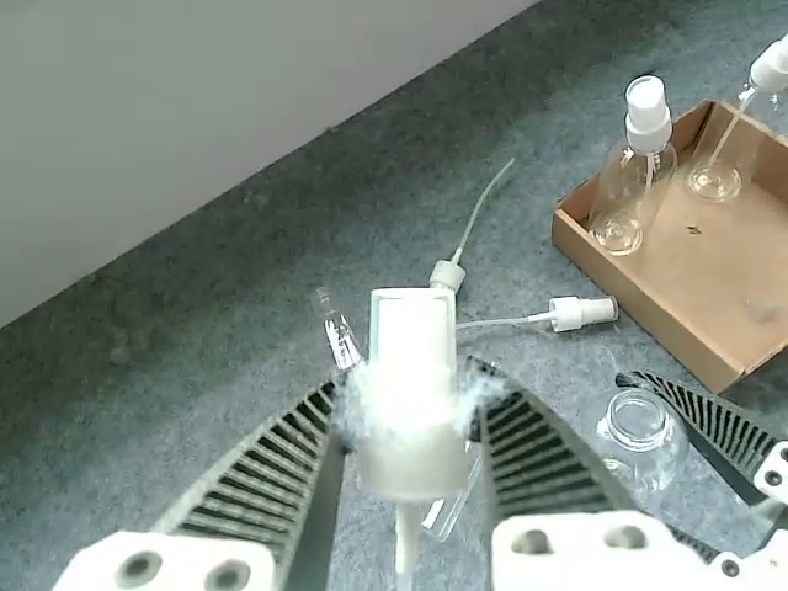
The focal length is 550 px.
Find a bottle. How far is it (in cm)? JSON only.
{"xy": [638, 171], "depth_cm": 33.9}
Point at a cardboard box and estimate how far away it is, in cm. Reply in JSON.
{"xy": [704, 283], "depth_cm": 38.8}
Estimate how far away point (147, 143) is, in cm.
42.2
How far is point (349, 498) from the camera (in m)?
0.361
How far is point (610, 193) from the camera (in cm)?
36.7
